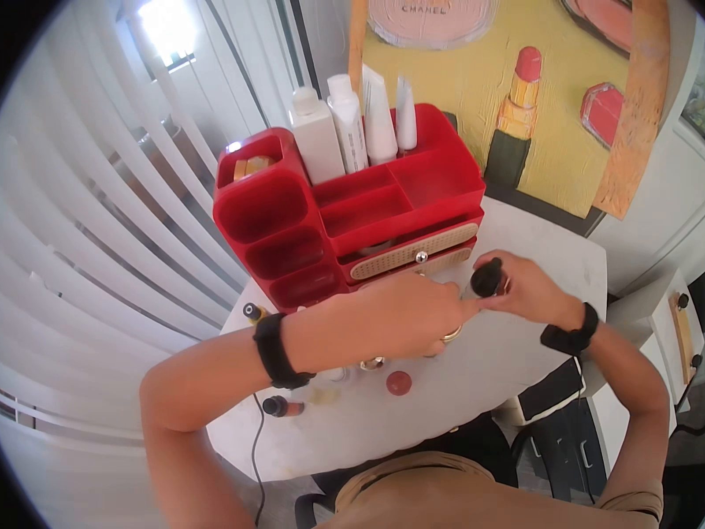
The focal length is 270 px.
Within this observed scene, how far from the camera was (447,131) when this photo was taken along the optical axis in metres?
0.35

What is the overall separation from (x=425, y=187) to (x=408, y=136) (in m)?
0.10

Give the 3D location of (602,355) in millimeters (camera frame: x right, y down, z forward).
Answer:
(315, 113, 216)

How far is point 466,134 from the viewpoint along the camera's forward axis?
660 mm

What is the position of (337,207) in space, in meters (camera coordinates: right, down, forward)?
(-0.021, -0.078, 0.364)

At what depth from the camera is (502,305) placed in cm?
31.3

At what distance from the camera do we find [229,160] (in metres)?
0.32

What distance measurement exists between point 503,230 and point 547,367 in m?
0.29

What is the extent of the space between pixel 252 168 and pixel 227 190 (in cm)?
5.5

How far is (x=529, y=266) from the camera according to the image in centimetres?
29.4

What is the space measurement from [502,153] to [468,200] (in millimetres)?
453

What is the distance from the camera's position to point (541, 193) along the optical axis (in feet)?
2.05

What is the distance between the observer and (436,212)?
346mm

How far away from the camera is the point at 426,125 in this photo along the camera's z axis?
37.8cm

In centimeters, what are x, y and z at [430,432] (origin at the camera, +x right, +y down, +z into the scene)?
(11.9, 27.0, 35.9)

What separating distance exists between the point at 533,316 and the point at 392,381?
0.20 metres

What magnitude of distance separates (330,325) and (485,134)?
718mm

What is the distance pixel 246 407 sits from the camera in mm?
406
